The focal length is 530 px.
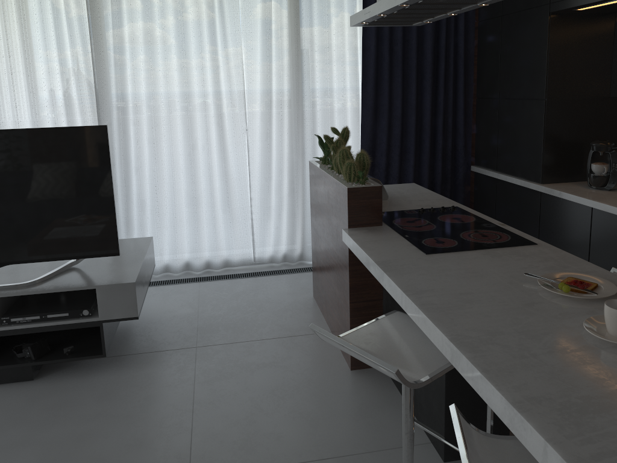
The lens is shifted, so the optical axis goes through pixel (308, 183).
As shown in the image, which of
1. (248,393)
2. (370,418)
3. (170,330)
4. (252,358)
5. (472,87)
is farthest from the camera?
(472,87)

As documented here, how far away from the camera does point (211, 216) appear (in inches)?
167

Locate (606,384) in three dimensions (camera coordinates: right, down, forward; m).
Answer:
(0.68, 0.46, 1.22)

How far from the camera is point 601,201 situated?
9.91 feet

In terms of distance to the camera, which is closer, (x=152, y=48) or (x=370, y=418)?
(x=370, y=418)

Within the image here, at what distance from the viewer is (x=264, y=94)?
4.16 metres

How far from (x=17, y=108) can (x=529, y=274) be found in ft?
12.0

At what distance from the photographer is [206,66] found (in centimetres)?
408

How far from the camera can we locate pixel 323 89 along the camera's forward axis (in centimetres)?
425

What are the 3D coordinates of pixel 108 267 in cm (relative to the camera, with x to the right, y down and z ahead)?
(-111, 46, 295)

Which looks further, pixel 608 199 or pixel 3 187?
pixel 608 199

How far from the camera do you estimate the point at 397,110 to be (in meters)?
4.32

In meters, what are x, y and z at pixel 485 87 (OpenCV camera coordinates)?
(1.40, -0.77, 4.22)

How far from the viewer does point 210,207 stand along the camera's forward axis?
4.24m

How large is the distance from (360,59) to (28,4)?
2.48 meters

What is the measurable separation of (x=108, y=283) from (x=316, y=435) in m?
1.27

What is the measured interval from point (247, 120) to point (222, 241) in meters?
1.00

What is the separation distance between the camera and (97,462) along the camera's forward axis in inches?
83.9

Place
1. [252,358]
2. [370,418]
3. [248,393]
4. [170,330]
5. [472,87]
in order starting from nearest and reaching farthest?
[370,418]
[248,393]
[252,358]
[170,330]
[472,87]

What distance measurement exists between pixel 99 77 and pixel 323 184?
1975 millimetres

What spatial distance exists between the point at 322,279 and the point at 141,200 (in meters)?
1.64

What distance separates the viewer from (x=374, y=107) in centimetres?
428
